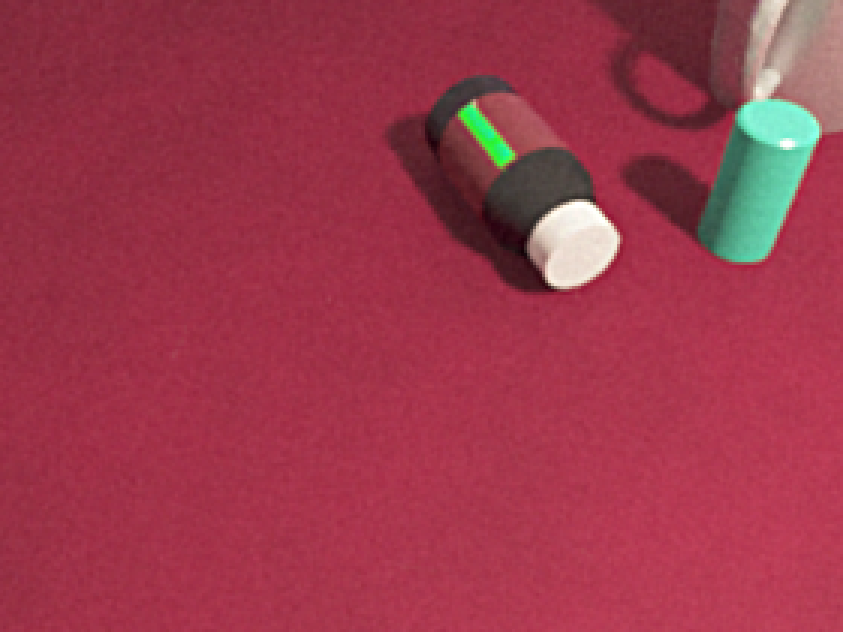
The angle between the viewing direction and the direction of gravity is 41 deg.
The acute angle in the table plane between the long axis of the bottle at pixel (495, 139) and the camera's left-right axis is 66 deg.
